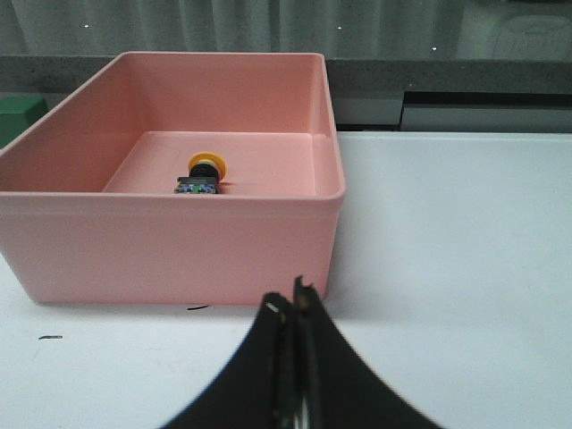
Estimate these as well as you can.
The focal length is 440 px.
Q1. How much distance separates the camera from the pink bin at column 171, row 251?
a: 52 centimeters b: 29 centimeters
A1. b: 29 centimeters

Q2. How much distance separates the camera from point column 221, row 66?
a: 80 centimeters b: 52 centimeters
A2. b: 52 centimeters

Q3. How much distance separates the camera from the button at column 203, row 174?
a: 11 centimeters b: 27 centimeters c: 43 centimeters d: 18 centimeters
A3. c: 43 centimeters

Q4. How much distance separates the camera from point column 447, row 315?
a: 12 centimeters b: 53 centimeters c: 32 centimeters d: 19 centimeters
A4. c: 32 centimeters

